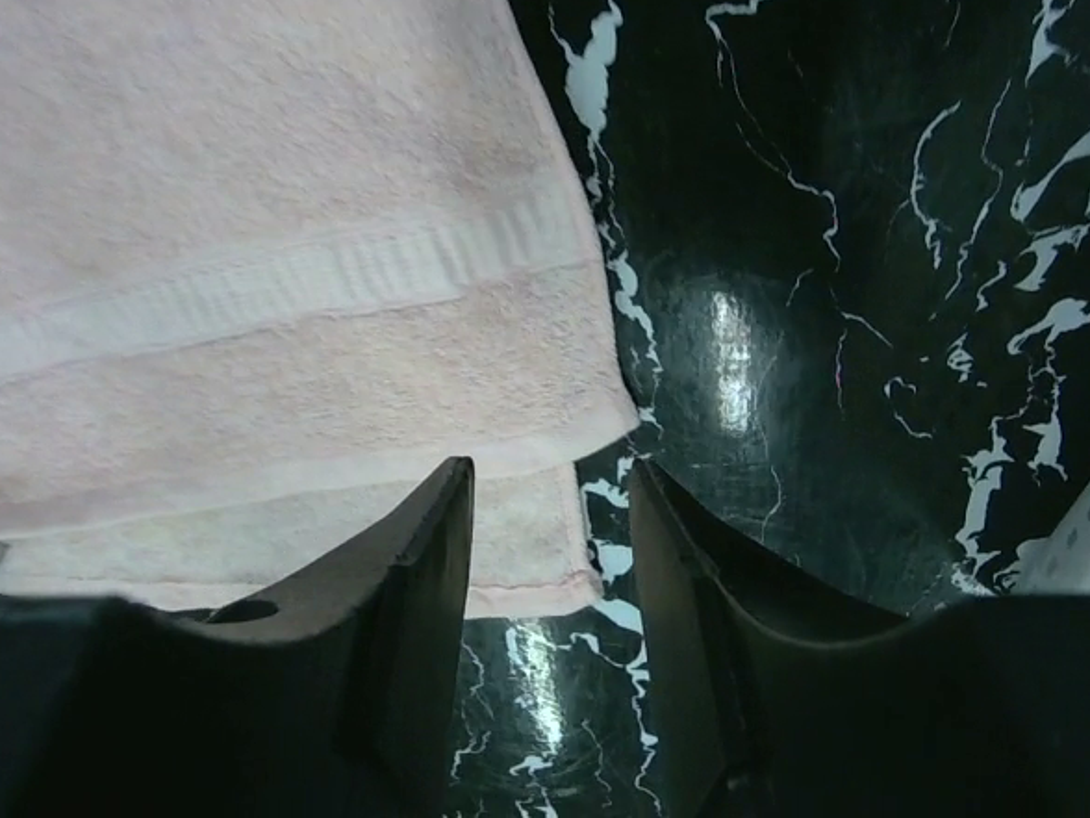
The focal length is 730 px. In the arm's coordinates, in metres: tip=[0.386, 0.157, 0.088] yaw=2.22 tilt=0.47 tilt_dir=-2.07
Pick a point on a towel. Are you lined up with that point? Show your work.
Towel: pixel (280, 266)
Where the gripper would land: (602, 343)
Offset right in the image: about -0.098 m
Offset up in the image: about 0.020 m
Image right, in the arm's axes = (cos(yaw), sin(yaw)) = (cos(2.22), sin(2.22)) = (-0.605, 0.797)
Image up, in the arm's axes = (-sin(yaw), cos(yaw)) = (-0.797, -0.605)
Move = offset right * image right + offset up * image up = -0.098 * (-0.605, 0.797) + 0.020 * (-0.797, -0.605) = (0.043, -0.090) m
Goal = tip + move = (0.386, 0.157) + (0.043, -0.090) = (0.429, 0.067) m
Length of the move = sqrt(0.043^2 + (-0.090)^2) = 0.100 m
Lined up (within 0.02 m)? 0.100 >= 0.02, so no
